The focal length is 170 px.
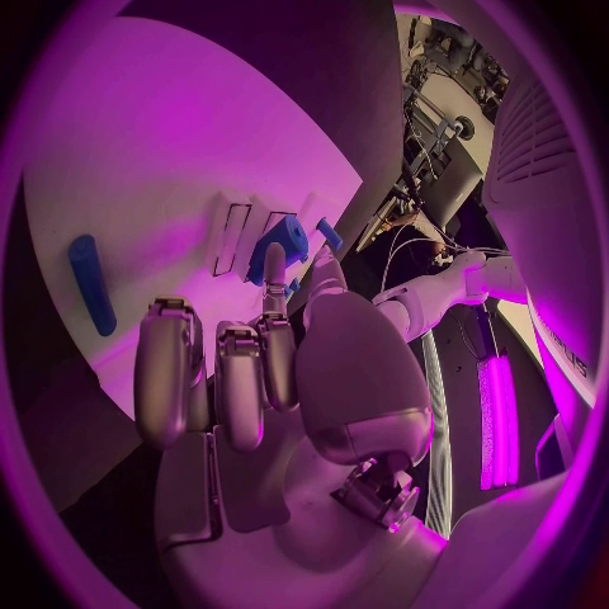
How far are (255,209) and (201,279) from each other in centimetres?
6.9

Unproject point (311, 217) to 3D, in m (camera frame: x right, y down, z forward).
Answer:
(0.014, -0.090, 0.210)

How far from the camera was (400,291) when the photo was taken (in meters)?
0.351

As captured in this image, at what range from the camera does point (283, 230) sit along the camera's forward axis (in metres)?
0.133

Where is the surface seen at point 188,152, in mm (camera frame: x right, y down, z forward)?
(-57, -62, 63)

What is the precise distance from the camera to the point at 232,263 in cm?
13.9

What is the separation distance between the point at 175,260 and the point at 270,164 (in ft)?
0.295

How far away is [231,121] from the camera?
6.8 centimetres

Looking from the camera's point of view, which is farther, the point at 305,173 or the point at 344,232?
the point at 344,232

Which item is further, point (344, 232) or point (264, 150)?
point (344, 232)

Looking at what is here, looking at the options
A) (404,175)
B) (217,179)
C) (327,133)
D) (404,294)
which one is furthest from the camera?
(404,175)

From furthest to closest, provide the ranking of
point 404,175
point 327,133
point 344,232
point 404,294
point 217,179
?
1. point 404,175
2. point 344,232
3. point 404,294
4. point 327,133
5. point 217,179

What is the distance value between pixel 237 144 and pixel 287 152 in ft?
0.156

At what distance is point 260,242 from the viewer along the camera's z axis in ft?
0.457

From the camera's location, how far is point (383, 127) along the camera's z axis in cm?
19.3

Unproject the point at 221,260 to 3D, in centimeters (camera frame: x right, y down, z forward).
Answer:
(-6.2, -2.7, 12.4)

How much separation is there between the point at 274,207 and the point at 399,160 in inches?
19.00

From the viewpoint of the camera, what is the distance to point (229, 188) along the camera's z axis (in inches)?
3.92

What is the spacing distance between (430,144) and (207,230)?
5.235ft

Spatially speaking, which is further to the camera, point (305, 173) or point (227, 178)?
point (305, 173)

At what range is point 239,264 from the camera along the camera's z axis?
0.145 meters

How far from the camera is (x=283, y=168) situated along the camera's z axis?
12.4 centimetres

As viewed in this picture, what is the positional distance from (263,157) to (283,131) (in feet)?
0.072
